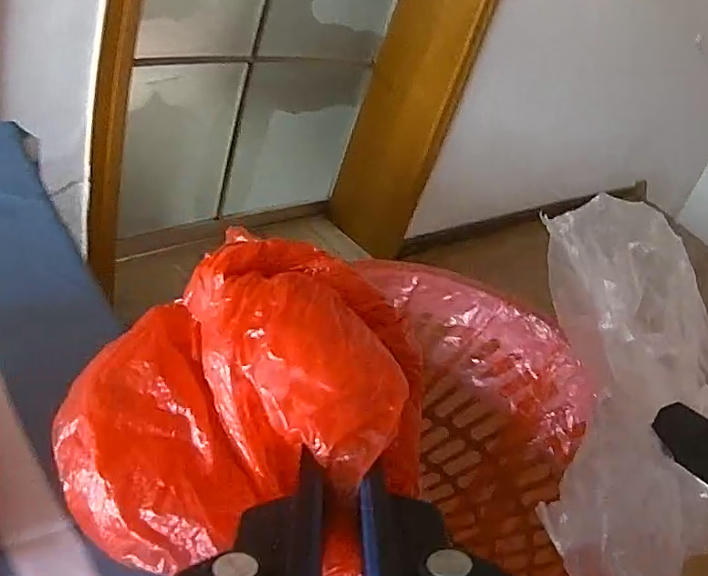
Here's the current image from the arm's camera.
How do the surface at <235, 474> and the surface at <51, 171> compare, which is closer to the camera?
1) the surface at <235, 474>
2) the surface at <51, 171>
1)

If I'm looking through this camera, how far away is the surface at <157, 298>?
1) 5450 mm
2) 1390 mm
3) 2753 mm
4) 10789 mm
2)

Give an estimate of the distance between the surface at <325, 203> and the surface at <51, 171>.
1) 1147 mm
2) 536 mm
1)

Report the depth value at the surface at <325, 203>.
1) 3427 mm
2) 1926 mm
2)

